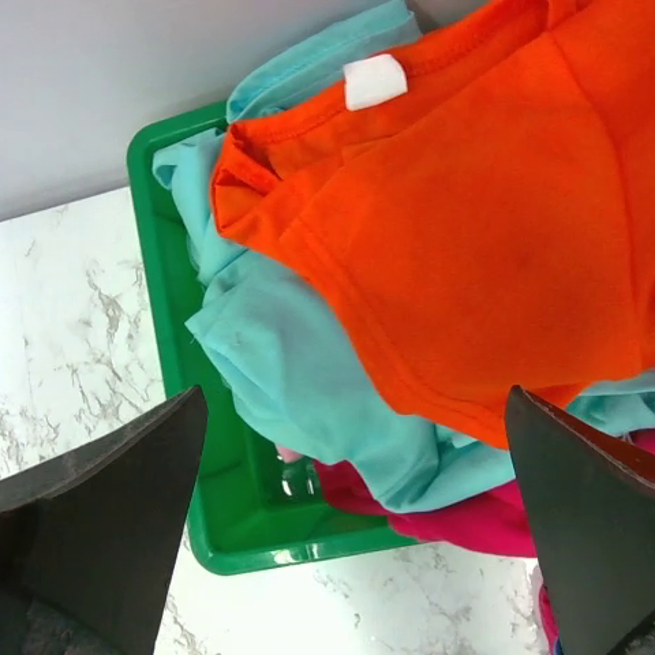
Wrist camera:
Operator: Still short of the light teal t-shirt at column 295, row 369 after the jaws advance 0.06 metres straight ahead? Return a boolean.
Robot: True
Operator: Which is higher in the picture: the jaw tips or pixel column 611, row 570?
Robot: The jaw tips.
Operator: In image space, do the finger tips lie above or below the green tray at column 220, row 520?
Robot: Above.
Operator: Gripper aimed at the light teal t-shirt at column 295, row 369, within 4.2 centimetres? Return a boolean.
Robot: False
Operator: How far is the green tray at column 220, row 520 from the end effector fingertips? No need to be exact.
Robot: 0.17 metres.
